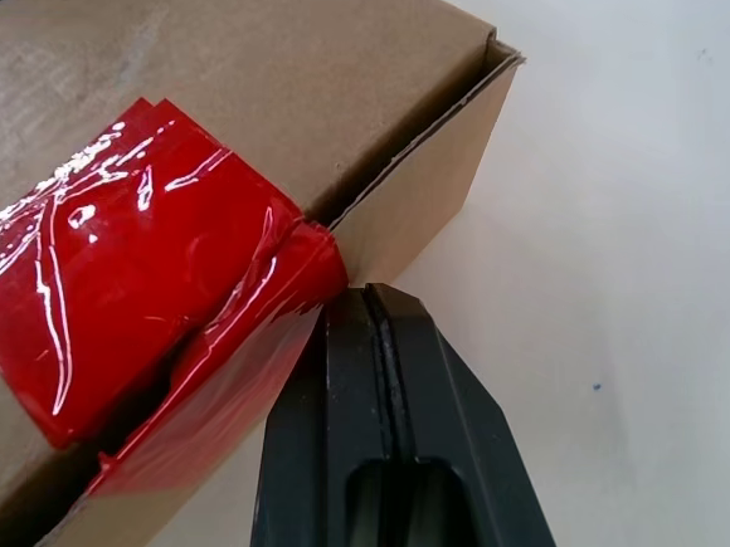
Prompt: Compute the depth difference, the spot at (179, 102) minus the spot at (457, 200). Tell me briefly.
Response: About -4.0 cm.

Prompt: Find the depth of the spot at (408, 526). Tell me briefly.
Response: 6.2 cm or so.

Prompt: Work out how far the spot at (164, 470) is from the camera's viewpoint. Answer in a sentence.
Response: The camera is 8.1 cm from the spot at (164, 470).

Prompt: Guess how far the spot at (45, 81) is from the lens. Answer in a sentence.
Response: I'd say 8.7 cm.

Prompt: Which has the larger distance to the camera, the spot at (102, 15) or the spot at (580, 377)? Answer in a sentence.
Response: The spot at (580, 377) is the farther one.

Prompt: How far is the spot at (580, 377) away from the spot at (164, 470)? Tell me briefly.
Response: About 9.5 cm apart.

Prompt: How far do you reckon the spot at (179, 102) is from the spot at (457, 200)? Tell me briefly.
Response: Just about 6.9 cm.

